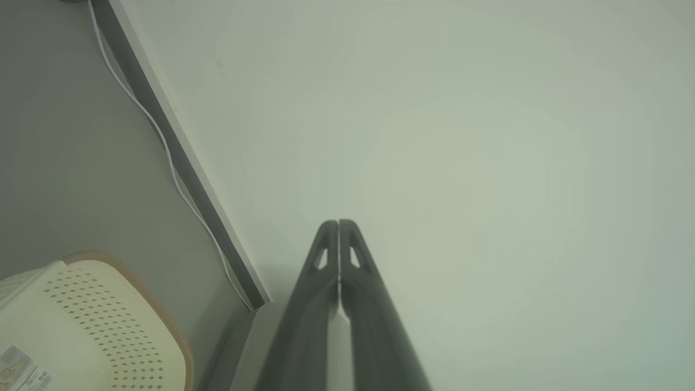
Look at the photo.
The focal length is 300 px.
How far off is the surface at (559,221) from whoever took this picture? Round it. 71 cm.
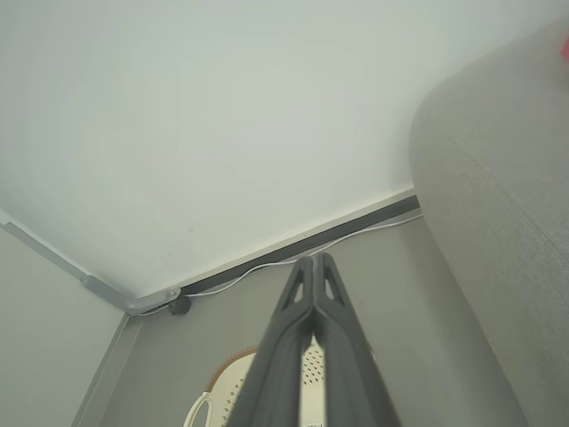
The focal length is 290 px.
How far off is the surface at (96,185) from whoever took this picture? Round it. 75 cm.
